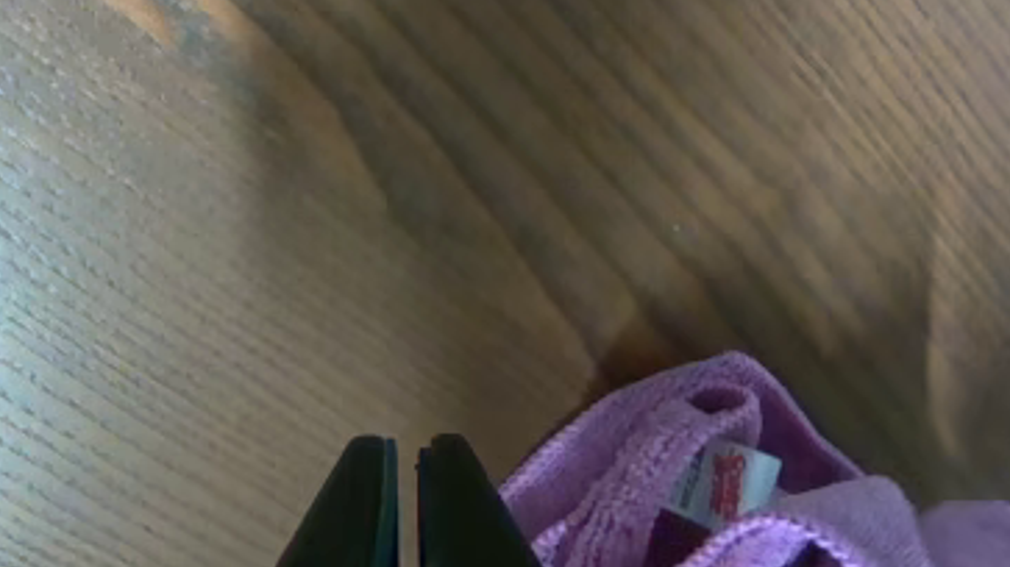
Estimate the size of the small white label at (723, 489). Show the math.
Actual size: about 1.8 cm
Opposite edges: (703, 527), (746, 449)
Size in the image = sqrt((746 - 703)^2 + (527 - 449)^2) = 89 px
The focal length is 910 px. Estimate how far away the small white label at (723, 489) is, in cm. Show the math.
Distance from the camera = focal length * actual size / size in the image = 910 * 1.8 / 89 = 18.4 cm
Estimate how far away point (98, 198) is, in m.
0.190
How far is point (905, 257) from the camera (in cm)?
26.7
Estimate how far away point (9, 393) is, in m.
0.189
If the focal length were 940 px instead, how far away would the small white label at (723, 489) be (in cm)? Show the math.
Distance from the camera = focal length * actual size / size in the image = 940 * 1.8 / 89 = 19.0 cm
